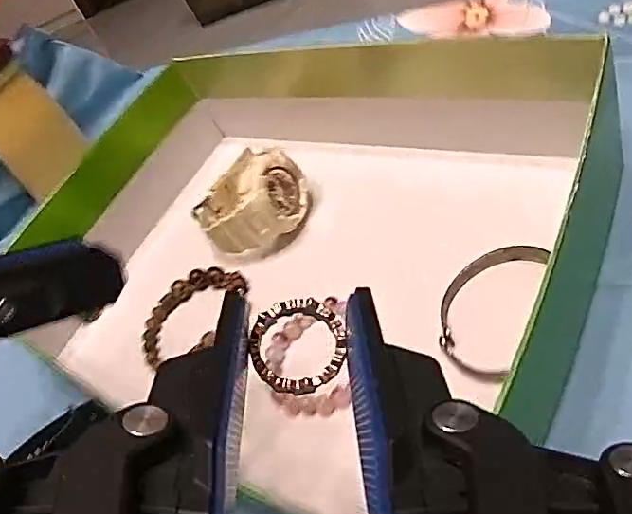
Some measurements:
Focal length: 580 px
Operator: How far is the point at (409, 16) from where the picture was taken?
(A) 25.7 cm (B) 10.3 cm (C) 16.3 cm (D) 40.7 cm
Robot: (D) 40.7 cm
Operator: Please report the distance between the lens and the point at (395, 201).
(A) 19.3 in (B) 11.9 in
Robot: (B) 11.9 in
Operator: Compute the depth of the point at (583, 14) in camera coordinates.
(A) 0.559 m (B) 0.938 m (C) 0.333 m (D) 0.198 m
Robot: (C) 0.333 m
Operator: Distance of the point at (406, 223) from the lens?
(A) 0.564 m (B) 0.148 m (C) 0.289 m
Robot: (C) 0.289 m
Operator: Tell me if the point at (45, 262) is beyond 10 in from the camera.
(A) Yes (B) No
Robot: (B) No
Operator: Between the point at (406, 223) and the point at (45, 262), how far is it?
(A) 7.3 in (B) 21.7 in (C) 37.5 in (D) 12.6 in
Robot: (A) 7.3 in
